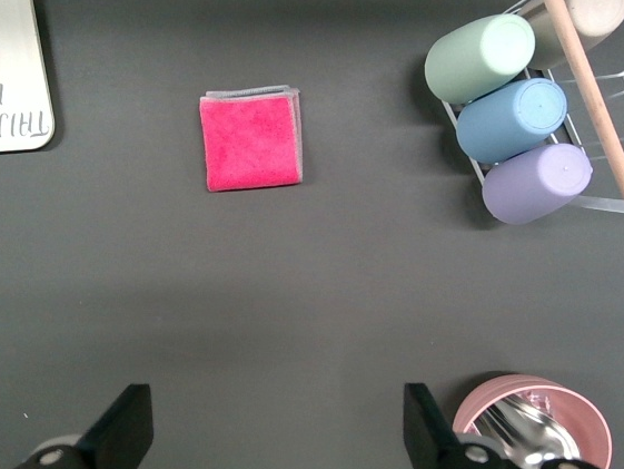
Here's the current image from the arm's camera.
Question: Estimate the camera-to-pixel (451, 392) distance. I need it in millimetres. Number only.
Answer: 616

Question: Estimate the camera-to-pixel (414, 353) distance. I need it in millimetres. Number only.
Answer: 607

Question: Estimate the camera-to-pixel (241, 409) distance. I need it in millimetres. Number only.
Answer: 615

